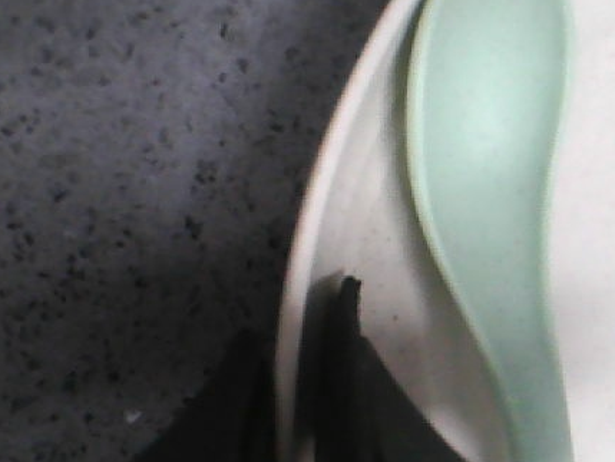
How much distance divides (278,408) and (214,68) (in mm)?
61

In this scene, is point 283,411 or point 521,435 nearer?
point 283,411

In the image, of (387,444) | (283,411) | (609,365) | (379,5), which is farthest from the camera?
(609,365)

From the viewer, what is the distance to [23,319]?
0.122 metres

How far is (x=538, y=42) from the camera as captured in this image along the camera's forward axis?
0.463 ft

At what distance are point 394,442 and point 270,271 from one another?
55mm

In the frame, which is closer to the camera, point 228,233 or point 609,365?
point 228,233

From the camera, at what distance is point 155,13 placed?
4.91 inches

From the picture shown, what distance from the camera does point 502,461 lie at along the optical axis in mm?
156

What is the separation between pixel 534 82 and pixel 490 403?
6.9 centimetres

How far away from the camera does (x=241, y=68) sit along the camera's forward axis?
0.129 metres

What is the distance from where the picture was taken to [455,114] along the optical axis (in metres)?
0.137

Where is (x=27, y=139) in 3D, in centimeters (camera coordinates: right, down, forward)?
(-4.8, -1.5, 12.0)

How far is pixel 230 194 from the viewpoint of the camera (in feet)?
0.427

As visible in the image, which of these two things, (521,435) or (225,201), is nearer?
(225,201)

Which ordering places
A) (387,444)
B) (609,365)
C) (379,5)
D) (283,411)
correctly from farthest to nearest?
(609,365) → (379,5) → (283,411) → (387,444)

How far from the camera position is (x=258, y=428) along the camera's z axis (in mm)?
101

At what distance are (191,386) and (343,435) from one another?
45mm

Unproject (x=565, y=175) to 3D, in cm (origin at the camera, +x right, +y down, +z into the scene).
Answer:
(5.6, -1.2, 15.3)

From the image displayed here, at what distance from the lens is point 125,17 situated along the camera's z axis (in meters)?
0.123

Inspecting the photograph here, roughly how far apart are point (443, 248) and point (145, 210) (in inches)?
2.34

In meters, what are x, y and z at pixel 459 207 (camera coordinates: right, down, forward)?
(0.031, -0.005, 0.142)

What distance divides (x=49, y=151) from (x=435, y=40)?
7.2 centimetres
